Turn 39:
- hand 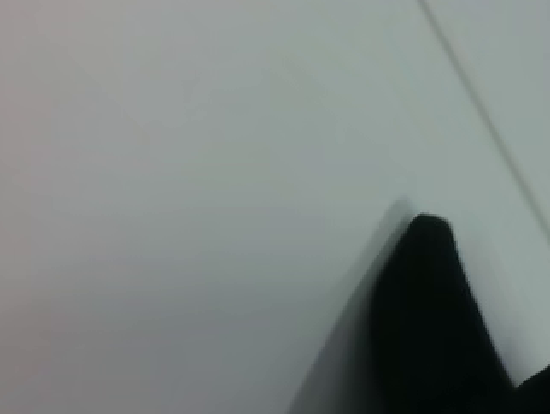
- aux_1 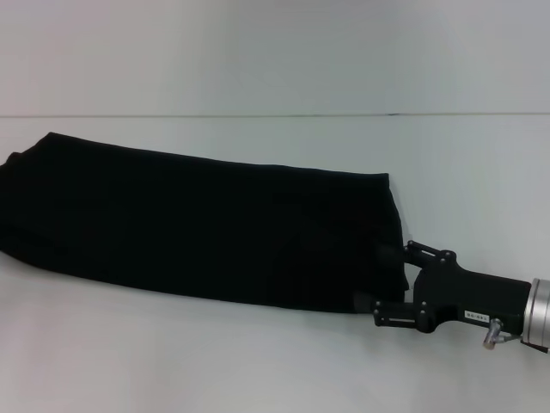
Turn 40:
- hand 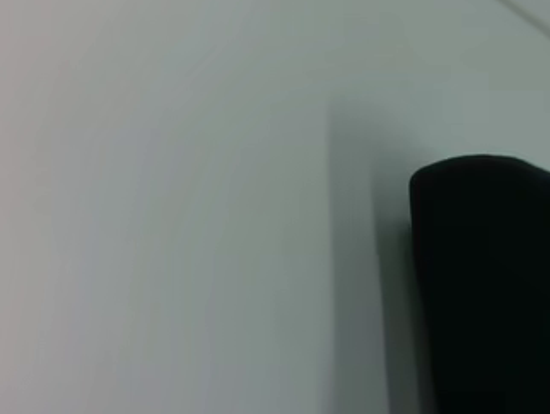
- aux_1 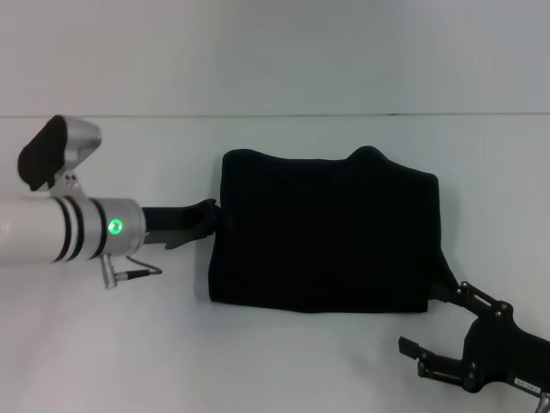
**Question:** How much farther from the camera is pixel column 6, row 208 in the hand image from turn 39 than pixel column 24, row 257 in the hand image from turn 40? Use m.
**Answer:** 0.029 m

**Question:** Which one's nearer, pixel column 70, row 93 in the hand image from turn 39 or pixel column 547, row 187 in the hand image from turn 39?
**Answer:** pixel column 70, row 93 in the hand image from turn 39

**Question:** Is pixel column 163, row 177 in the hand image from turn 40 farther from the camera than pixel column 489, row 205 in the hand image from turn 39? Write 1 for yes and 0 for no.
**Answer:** 0

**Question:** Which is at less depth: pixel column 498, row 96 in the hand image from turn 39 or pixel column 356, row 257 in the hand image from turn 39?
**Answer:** pixel column 356, row 257 in the hand image from turn 39

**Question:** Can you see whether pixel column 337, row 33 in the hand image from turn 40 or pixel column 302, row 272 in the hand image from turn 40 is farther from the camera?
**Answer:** pixel column 337, row 33 in the hand image from turn 40

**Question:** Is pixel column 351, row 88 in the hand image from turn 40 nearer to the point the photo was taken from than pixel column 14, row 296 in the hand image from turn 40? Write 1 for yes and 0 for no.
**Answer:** 0

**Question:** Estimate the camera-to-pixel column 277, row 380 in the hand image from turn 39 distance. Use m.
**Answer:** about 0.245 m

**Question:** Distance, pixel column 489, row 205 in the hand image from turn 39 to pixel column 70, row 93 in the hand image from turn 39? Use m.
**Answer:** about 0.186 m

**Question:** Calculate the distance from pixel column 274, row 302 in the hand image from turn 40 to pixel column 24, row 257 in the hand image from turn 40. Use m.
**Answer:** about 0.052 m

